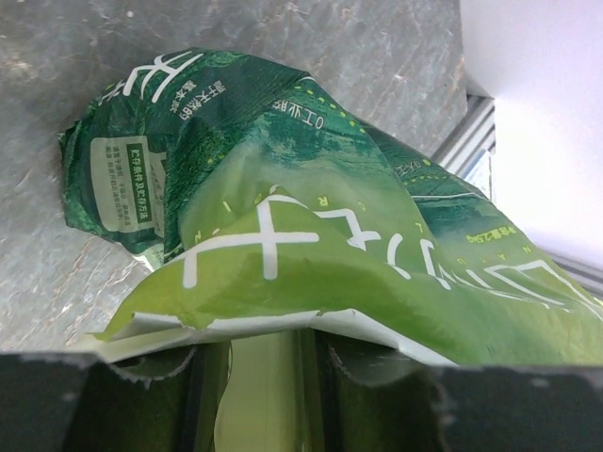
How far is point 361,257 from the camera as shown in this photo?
9.9 centimetres

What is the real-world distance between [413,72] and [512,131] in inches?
9.42

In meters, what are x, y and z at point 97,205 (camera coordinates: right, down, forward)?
(-0.098, -0.010, 0.187)

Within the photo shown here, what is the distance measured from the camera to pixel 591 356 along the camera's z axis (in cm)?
11.5

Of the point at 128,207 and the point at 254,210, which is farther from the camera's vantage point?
the point at 128,207

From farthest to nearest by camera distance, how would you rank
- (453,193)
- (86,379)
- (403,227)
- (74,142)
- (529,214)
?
(529,214) → (74,142) → (453,193) → (403,227) → (86,379)

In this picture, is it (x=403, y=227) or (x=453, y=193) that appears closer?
(x=403, y=227)

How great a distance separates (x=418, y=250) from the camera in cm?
11.9

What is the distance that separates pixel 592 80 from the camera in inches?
17.25

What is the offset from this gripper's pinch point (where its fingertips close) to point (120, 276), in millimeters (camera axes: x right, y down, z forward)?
(-97, 12, 92)

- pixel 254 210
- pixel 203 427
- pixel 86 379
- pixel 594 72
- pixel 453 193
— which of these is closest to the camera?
pixel 86 379

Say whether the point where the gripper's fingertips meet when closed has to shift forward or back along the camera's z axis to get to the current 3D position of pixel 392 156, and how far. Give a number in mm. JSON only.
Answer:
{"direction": "forward", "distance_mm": 22}

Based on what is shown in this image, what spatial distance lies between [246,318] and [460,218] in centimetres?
9.9

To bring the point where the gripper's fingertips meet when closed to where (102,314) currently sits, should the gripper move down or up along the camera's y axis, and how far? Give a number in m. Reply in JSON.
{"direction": "down", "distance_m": 0.035}

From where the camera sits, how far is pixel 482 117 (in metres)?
0.529

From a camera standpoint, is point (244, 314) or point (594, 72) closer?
point (244, 314)

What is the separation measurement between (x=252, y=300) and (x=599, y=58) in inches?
18.92

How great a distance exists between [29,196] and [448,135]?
43.3cm

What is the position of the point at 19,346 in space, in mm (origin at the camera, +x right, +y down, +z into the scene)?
(-155, 66, 211)

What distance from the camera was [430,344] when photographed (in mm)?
92

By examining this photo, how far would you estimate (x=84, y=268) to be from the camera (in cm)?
22.2

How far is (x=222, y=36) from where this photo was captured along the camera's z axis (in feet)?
0.772

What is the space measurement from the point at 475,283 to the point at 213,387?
0.267 feet

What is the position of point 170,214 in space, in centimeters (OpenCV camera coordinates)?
(-4.7, -0.4, 14.3)

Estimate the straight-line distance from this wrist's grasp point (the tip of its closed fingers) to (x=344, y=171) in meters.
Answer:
0.048

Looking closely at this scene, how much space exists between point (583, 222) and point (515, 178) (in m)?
0.105

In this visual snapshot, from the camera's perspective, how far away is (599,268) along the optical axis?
2.082ft
